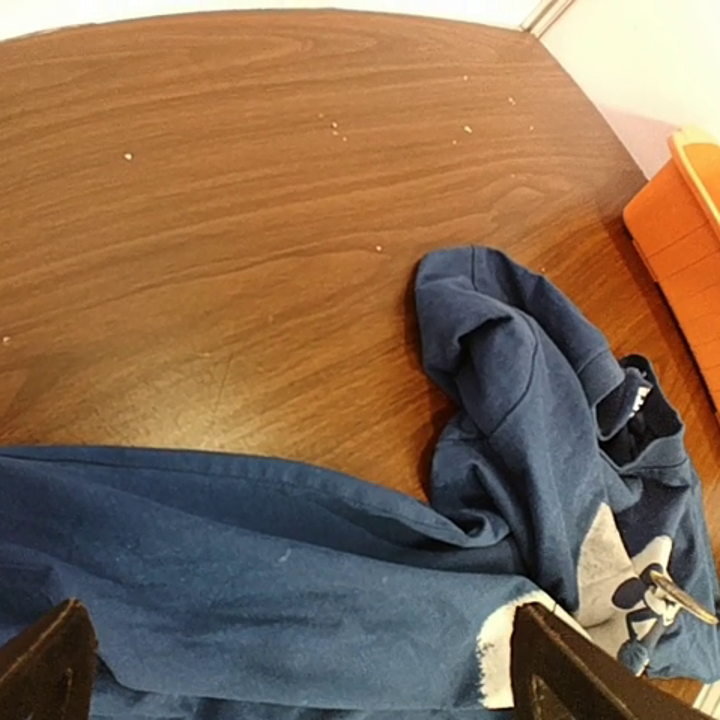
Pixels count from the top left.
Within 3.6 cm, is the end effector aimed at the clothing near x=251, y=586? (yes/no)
No.

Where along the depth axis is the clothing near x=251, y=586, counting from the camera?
18.8 cm.

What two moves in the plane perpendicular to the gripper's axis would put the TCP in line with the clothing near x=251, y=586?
2.0 cm left / 6.6 cm down.

